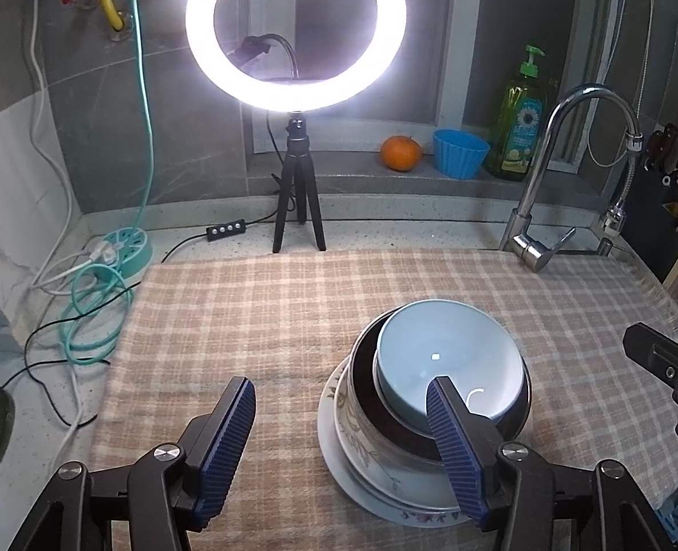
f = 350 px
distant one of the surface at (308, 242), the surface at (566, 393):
the surface at (308, 242)
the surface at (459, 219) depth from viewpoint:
685 mm
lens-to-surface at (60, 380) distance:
351 mm
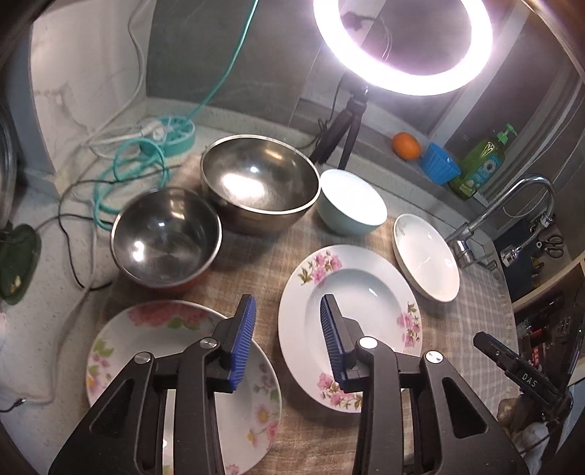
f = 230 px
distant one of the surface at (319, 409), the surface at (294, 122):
the surface at (294, 122)
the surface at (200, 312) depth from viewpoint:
180 mm
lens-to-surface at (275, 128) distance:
449 mm
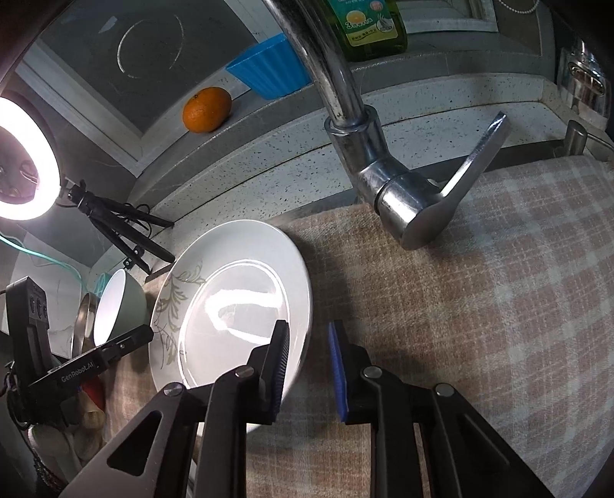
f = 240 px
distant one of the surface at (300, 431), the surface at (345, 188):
the surface at (345, 188)
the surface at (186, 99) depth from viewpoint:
300 mm
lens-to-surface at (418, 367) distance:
122 mm
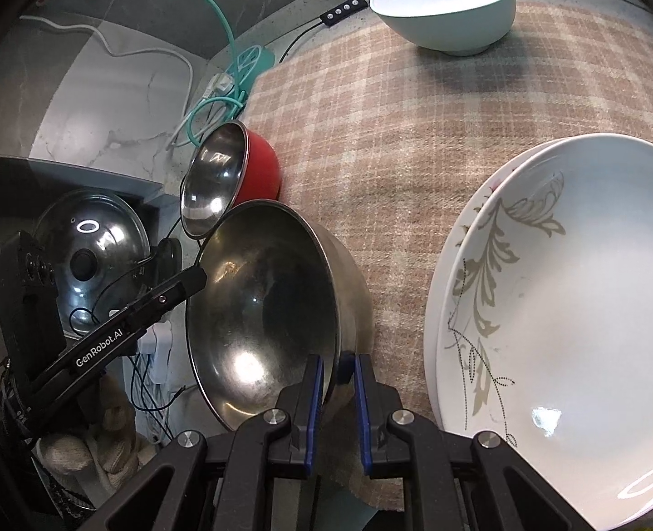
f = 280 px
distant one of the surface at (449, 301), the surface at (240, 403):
the surface at (240, 403)
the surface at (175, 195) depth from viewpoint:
439 mm
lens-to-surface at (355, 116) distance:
210 mm
